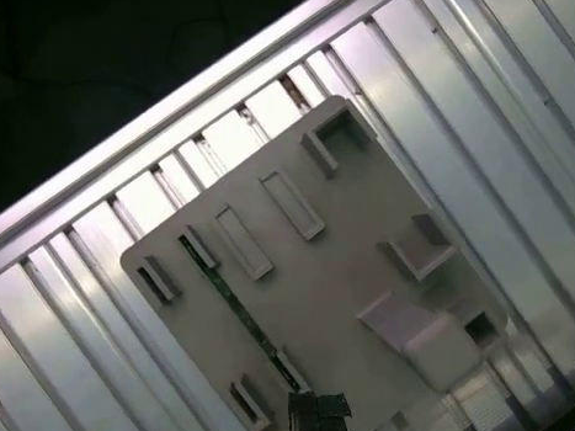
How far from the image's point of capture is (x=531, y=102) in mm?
377

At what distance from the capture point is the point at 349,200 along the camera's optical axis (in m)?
0.36

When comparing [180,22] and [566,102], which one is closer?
[566,102]

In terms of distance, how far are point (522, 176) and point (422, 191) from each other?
0.258 feet

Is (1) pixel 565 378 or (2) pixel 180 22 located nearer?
(1) pixel 565 378

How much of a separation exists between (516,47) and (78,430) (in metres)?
0.45

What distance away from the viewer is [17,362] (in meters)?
0.36

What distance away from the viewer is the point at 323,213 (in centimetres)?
36.1

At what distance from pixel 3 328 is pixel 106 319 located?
7.9cm

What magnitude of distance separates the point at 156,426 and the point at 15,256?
16.6cm

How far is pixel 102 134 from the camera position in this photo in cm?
118.0

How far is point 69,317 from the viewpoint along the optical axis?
1.194 feet

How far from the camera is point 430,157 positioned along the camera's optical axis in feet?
1.23

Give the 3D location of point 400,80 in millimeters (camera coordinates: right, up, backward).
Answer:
(87, 103, -375)

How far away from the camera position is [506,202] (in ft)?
1.22

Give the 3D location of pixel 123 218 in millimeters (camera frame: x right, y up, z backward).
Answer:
(-124, -3, -370)
